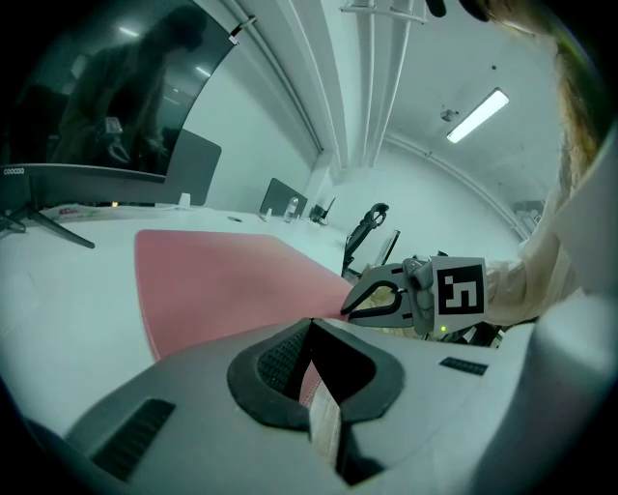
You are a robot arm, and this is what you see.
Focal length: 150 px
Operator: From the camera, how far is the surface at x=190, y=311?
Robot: About 0.13 meters from the camera.
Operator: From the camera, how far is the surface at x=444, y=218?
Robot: About 2.33 meters from the camera.
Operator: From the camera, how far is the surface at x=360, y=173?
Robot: About 2.65 meters from the camera.
